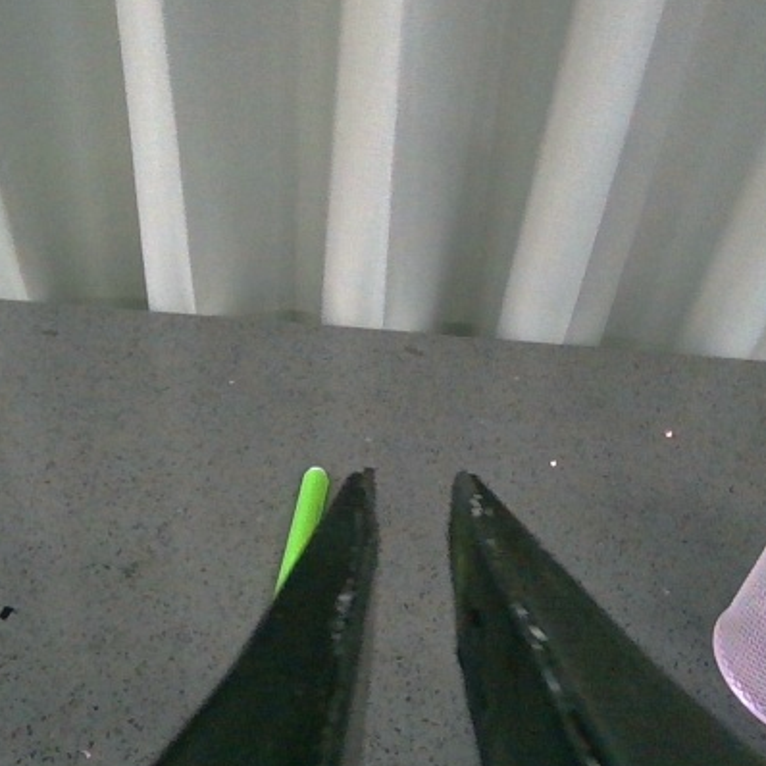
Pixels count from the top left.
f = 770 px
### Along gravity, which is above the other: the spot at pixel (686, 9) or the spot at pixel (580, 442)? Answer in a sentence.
Of the spot at pixel (686, 9) and the spot at pixel (580, 442), the spot at pixel (686, 9) is higher.

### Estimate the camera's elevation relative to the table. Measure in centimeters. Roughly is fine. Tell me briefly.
The camera is 35 cm above the table.

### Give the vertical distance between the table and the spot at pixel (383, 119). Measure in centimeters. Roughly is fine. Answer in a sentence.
Measured up from the table, the spot at pixel (383, 119) is at 18 cm.

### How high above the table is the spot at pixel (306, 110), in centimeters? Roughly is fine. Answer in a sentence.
Relative to the table, the height of the spot at pixel (306, 110) is 17 cm.

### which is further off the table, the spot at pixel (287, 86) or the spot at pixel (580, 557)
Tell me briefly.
The one that's higher is the spot at pixel (287, 86).

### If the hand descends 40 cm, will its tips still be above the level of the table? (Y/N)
N

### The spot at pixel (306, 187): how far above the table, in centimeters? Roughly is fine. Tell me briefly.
The spot at pixel (306, 187) is 11 cm above the table.

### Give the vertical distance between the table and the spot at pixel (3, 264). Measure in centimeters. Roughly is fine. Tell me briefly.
The spot at pixel (3, 264) is 3 cm above the table.

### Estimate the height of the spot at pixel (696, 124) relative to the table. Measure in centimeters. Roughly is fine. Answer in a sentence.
Relative to the table, the height of the spot at pixel (696, 124) is 18 cm.

